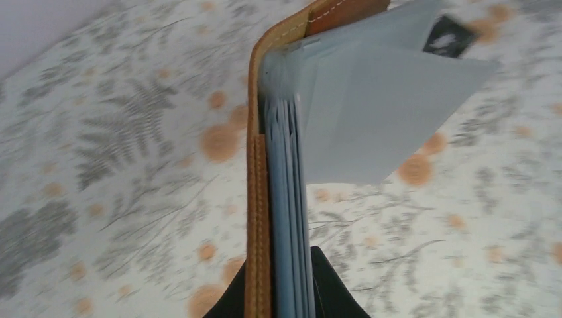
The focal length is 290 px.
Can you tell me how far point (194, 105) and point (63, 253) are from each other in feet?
0.69

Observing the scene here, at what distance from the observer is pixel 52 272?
0.29 metres

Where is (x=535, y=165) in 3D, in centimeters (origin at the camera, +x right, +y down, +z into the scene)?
(28.0, 0.8, 31.4)

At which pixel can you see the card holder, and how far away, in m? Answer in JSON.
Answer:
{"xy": [260, 200], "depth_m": 0.072}

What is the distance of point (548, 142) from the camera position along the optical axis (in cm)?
32.1

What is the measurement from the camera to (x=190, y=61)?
364 millimetres

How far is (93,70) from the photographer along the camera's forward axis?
0.36 m

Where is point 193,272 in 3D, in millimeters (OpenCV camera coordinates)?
(-90, 116, 290)

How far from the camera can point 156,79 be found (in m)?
0.36

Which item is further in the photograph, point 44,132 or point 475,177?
point 44,132

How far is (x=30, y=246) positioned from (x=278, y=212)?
1.185ft

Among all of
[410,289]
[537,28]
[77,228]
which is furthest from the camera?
[537,28]

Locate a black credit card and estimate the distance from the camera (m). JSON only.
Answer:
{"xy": [450, 36], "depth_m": 0.365}

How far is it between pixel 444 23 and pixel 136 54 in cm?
40.4

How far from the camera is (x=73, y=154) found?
331mm

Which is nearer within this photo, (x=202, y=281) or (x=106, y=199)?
(x=202, y=281)

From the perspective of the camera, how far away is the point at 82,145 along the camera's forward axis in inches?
13.15

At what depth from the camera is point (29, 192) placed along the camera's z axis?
0.32 metres

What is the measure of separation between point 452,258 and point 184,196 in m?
0.29
